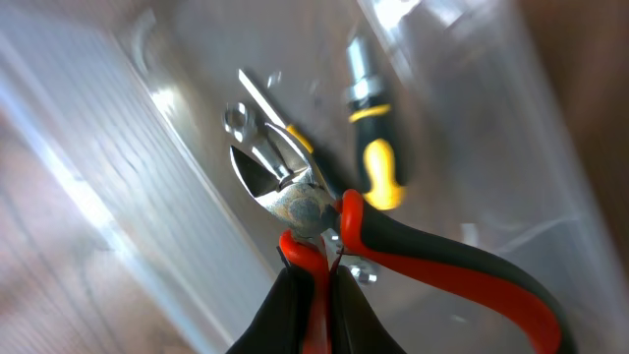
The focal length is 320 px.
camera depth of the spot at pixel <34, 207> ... 23 cm.
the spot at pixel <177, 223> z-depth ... 24 cm.
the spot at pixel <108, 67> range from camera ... 22 cm.
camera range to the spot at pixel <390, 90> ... 23 cm.
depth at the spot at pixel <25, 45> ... 21 cm.
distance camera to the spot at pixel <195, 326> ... 26 cm.
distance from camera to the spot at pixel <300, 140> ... 23 cm.
